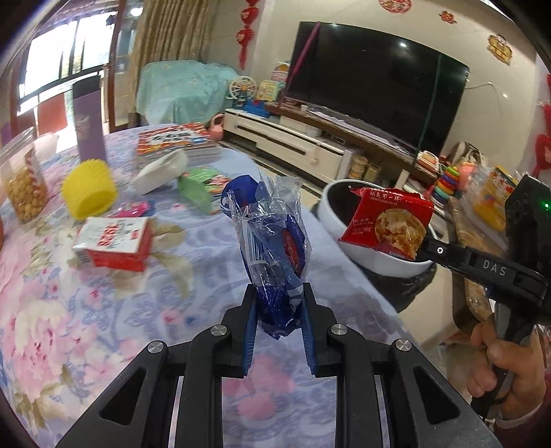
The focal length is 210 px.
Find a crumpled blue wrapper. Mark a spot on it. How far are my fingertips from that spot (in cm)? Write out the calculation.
Where the fingertips would meet: pixel (278, 293), depth ≈ 13.1 cm
Crumpled blue wrapper: pixel (272, 252), depth ≈ 9.7 cm
Forward = object depth - fingertip depth = 9.7 - 13.1 = -3.4 cm
Right of the fingertips ≈ -0.2 cm
Down from the fingertips ≈ -2.8 cm
Total distance = √(forward² + right² + down²) = √((-3.4)² + (-0.2)² + (-2.8)²) = 4.4 cm
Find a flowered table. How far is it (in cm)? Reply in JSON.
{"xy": [103, 310], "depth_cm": 13.0}
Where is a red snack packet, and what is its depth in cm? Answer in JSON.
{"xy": [386, 224], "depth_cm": 15.5}
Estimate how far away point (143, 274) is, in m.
0.167
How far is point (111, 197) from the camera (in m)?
0.219
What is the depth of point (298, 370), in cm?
13.8
